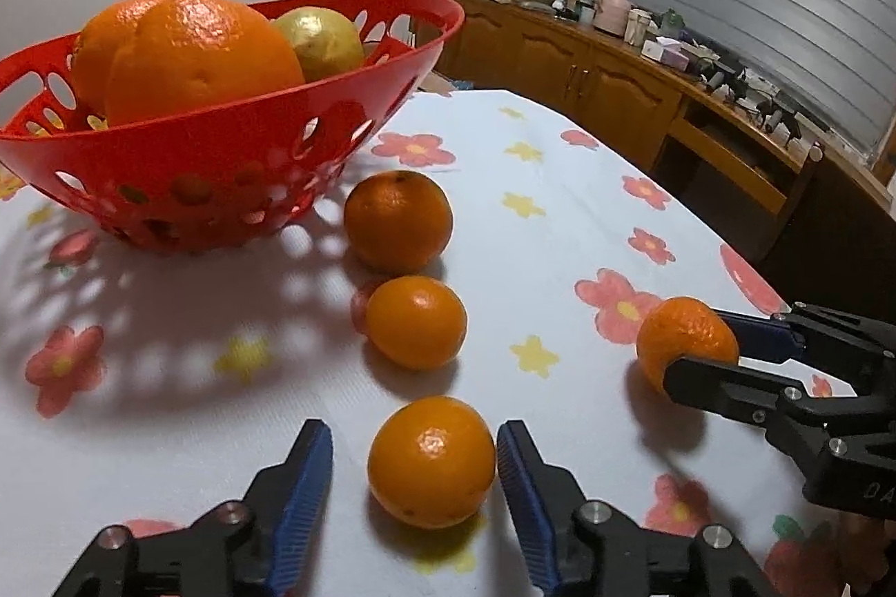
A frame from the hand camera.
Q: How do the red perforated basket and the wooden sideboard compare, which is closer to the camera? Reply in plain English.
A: The closer one is the red perforated basket.
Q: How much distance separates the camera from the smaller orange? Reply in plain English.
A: Somewhere near 101 millimetres.
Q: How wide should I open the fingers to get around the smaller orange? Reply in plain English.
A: Close to 34 millimetres.
